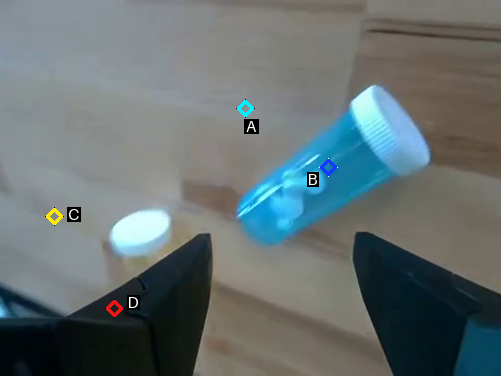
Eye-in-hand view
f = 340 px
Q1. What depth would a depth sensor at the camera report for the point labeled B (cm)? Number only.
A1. 10.6

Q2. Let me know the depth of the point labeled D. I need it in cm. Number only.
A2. 6.1

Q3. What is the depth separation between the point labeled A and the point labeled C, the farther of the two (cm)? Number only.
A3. 8.3

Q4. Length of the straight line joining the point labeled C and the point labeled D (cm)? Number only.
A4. 17.6

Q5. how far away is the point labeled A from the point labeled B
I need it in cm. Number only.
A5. 4.1

